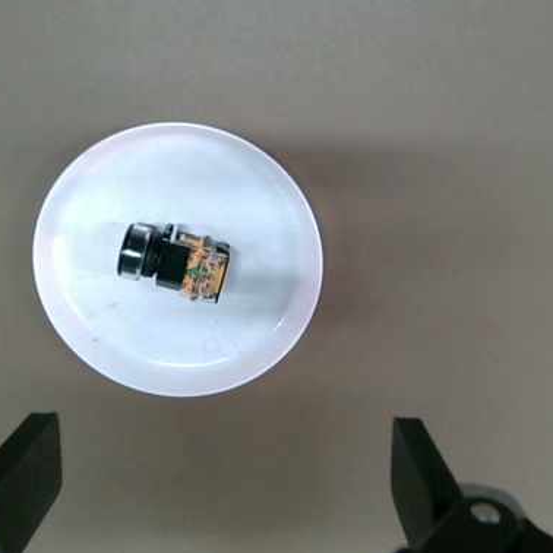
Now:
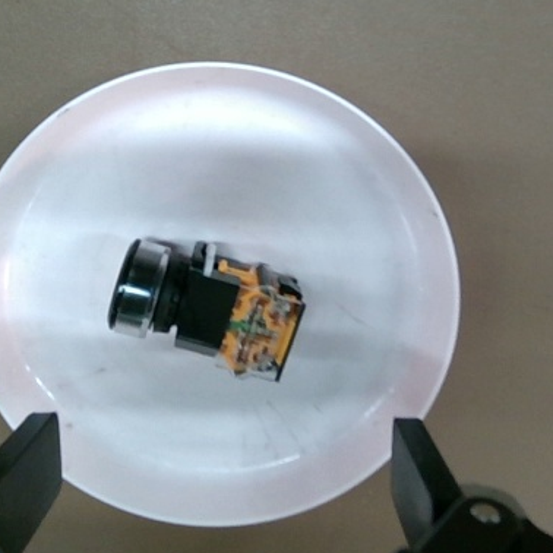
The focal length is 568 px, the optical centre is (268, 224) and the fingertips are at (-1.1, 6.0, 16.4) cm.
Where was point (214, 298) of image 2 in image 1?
[177, 255]
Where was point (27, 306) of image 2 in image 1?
[68, 267]
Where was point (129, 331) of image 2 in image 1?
[129, 277]
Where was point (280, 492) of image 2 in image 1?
[225, 376]
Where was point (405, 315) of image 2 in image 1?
[295, 265]
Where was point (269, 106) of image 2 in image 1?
[207, 144]
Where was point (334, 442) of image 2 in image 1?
[257, 346]
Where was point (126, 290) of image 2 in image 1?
[126, 253]
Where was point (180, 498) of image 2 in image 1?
[165, 380]
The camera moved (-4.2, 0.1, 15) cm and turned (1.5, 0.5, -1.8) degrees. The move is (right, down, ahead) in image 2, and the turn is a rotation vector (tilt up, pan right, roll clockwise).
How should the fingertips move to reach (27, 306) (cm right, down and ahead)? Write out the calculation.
Match in image 1: (68, 267)
Lens distortion: small
Without the rotation = (68, 267) rotated by (-1.5, -0.5, 1.8) degrees = (60, 276)
Parallax in x = 60 - 27 = 33 px
Pixels from centre = 60 - 268 = -208 px
Depth = (focal length * move right - pixels from centre * move ahead) / parallax = (568 * (-4.2) - (-208) * 15) / 33 = (-2385.6 - (-3120)) / 33 = 734.4 / 33 = 22.3 cm
Right of the camera = (x - centre x) * depth / focal length = (27 - 268) * 22.3 / 568 = -9.5 cm
Down from the camera = (y - centre y) * depth / focal length = (306 - 224) * 22.3 / 568 = 3.2 cm
Offset = (right, down, depth) - fingertips = (-9.5, 3.2, 22.3) - (-1.1, 6.0, 16.4) = (-8.4, -2.8, 5.9) cm
If I closed now, would that point be between the fingertips? no
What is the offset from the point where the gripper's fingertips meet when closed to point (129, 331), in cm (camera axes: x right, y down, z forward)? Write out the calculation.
Match in image 1: (129, 277)
Lens distortion: small
Without the rotation = (129, 277) rotated by (-1.5, -0.5, 1.8) degrees = (122, 288)
Parallax in y = 288 - 331 = -43 px
Pixels from centre = 288 - 224 = 64 px
Depth = (focal length * move down - pixels from centre * move ahead) / parallax = (568 * 0.1 - 64 * 15) / (-43) = (56.8 - 960) / (-43) = -903.2 / (-43) = 21.0 cm
Right of the camera = (x - centre x) * depth / focal length = (129 - 268) * 21.0 / 568 = -5.1 cm
Down from the camera = (y - centre y) * depth / focal length = (331 - 224) * 21.0 / 568 = 4.0 cm
Offset = (right, down, depth) - fingertips = (-5.1, 4.0, 21.0) - (-1.1, 6.0, 16.4) = (-4.0, -2.0, 4.6) cm
If I closed now, would that point be between the fingertips? no
